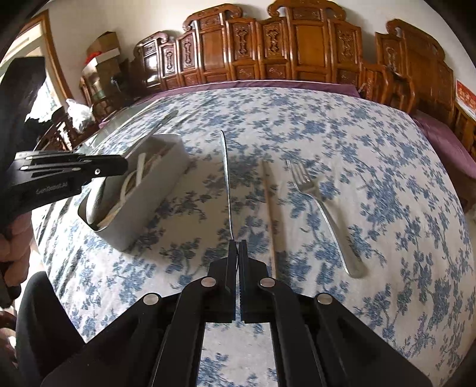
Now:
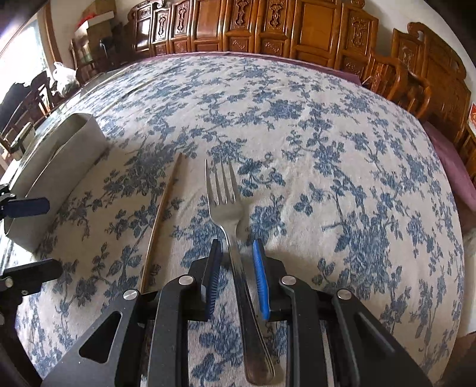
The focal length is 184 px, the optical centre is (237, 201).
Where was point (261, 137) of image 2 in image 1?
[308, 146]
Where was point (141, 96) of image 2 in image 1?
[195, 124]
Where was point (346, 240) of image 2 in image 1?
[372, 193]
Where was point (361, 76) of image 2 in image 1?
[356, 85]
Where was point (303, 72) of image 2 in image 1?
[314, 95]
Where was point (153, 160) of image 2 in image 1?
[242, 166]
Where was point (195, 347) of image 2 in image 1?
[314, 262]
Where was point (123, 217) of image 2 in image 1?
[236, 201]
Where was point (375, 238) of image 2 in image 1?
[388, 191]
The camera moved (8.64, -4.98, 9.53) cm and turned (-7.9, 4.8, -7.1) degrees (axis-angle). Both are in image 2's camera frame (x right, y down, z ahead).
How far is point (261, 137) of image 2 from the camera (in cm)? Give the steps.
Match in image 1: (308, 146)
Lens distortion: too large to triangulate
Depth ≈ 19.5 cm
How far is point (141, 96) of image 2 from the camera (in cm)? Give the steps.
Match in image 1: (195, 124)
Lens distortion: too large to triangulate
Depth ≈ 29.2 cm
